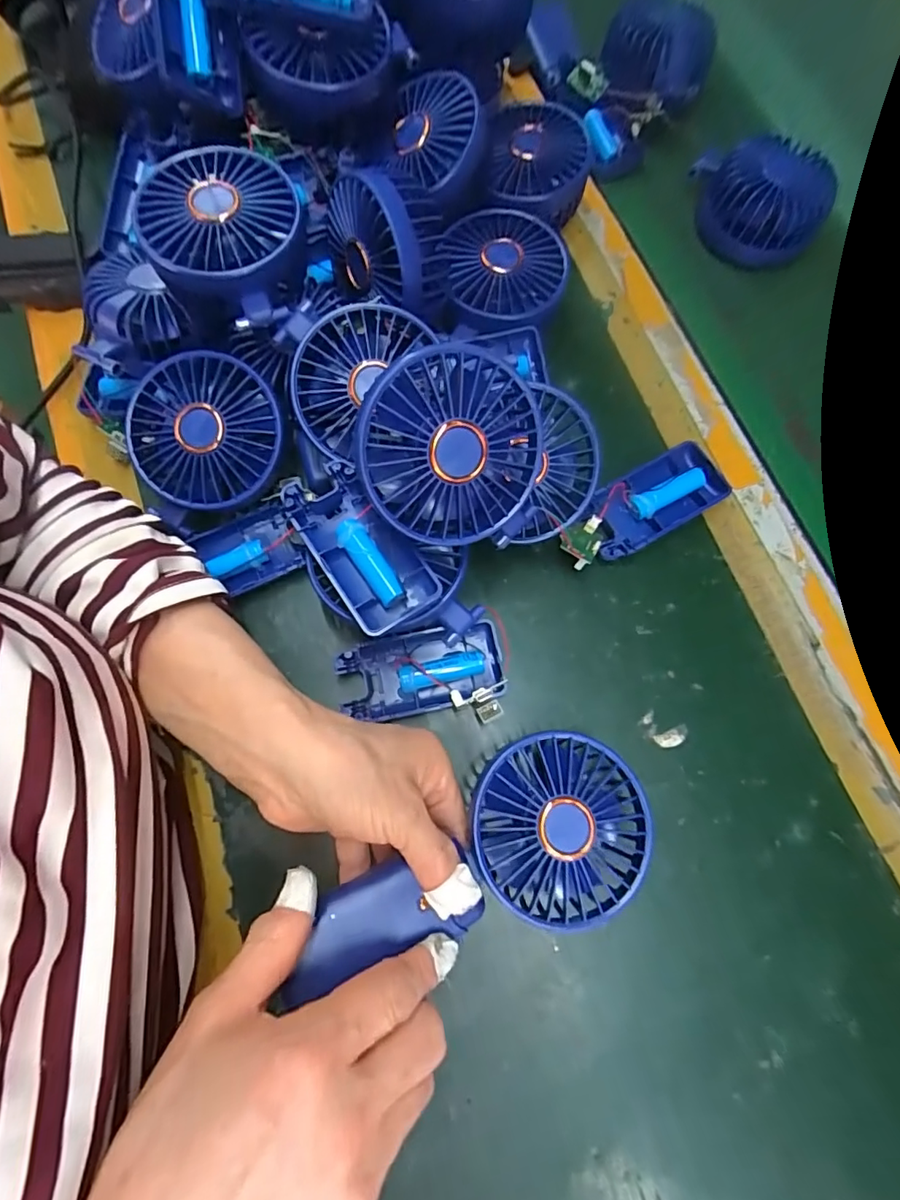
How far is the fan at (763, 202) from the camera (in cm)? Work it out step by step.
Edges: (690, 175), (836, 175)
Real span ≈ 10.7 cm
Span in pixels = 836 − 690 = 146 px
Focal length ≈ 520 px
Depth = focal length × real span ÷ span in pixels = 520 × 10.7 ÷ 146 = 38.1 cm
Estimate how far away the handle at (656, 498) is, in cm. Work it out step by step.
Edges: (563, 551), (712, 464)
Real span ≈ 10.7 cm
Span in pixels = √((712 − 563)² + (551 − 464)²) = 173 px
Depth = focal length × real span ÷ span in pixels = 520 × 10.7 ÷ 173 = 32.2 cm
